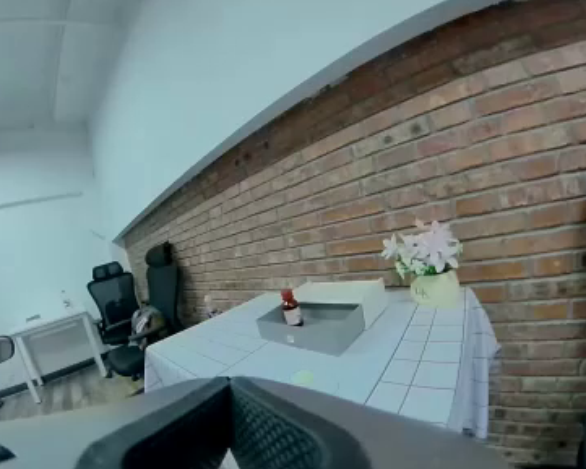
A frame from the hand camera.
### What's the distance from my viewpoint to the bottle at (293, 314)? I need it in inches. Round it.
25 in

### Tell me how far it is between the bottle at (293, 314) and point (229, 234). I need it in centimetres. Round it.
72 cm

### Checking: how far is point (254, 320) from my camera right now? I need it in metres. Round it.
0.77 m

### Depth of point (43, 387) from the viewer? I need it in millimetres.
1468 mm

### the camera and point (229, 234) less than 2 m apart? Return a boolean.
True

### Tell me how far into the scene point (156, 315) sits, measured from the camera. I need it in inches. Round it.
57 in

